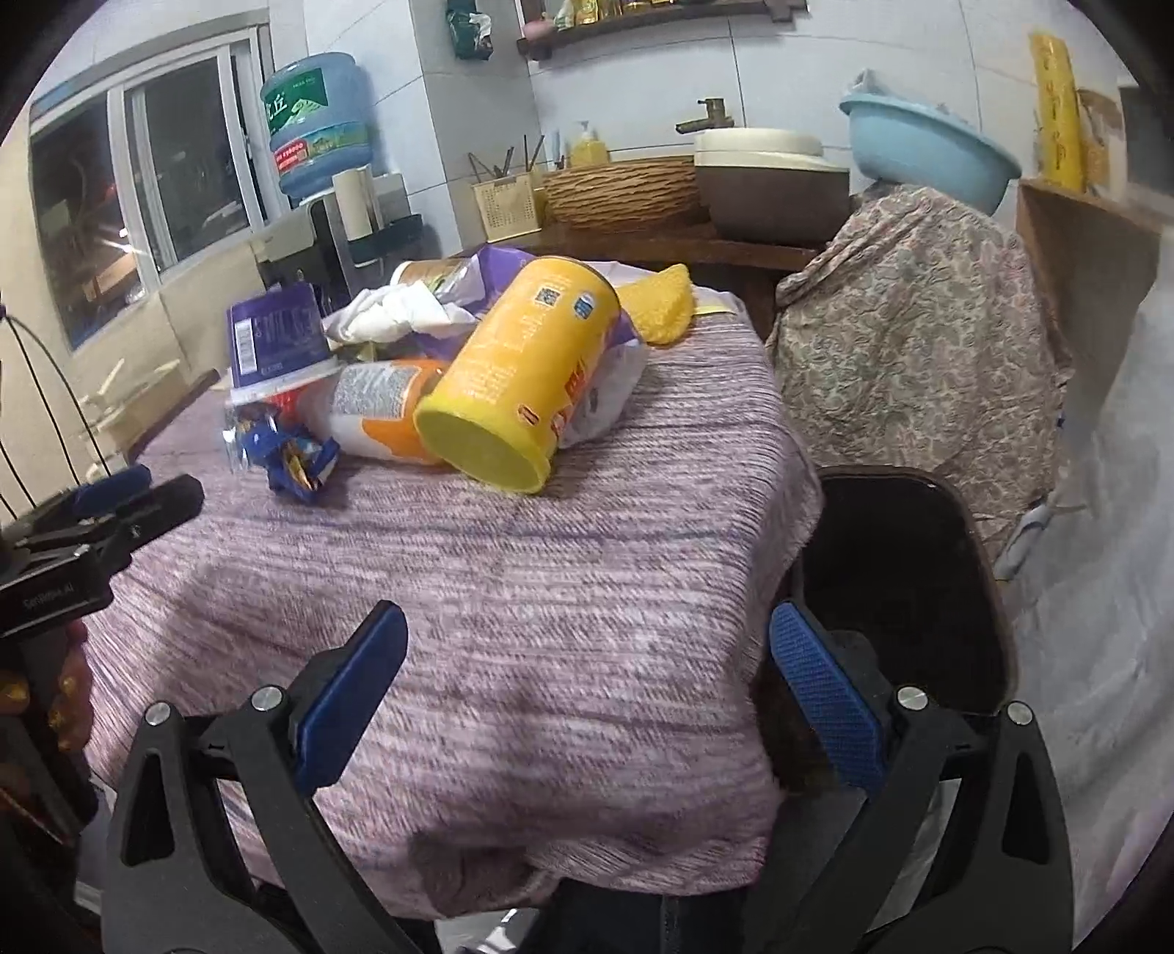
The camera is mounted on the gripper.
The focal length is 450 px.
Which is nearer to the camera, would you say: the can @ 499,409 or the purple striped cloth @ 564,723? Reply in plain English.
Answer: Going with the purple striped cloth.
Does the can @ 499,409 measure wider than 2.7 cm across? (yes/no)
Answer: Yes.
